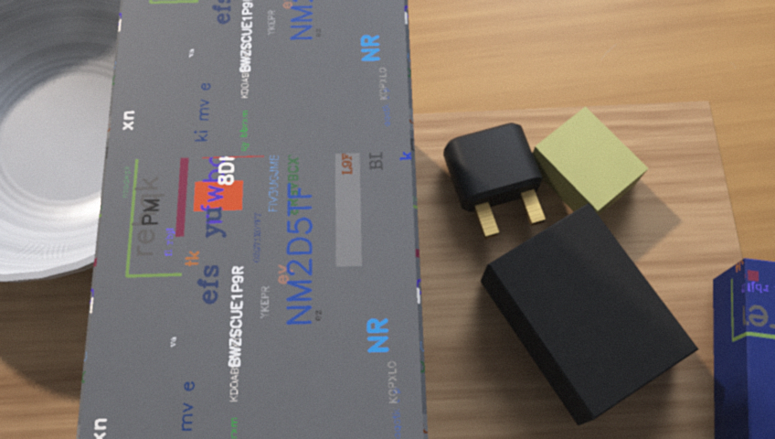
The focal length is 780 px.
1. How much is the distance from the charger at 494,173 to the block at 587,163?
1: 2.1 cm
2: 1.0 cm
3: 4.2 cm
3: 4.2 cm
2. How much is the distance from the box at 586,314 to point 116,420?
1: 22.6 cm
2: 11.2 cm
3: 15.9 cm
1: 22.6 cm
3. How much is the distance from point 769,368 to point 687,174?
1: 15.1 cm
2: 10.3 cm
2: 10.3 cm
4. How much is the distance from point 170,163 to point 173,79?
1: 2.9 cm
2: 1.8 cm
2: 1.8 cm
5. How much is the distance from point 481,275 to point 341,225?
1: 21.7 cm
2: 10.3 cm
1: 21.7 cm
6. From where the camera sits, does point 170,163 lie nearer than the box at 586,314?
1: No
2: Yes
2: Yes
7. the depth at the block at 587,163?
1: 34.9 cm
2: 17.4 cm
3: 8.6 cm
1: 34.9 cm
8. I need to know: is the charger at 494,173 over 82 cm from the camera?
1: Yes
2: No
2: No
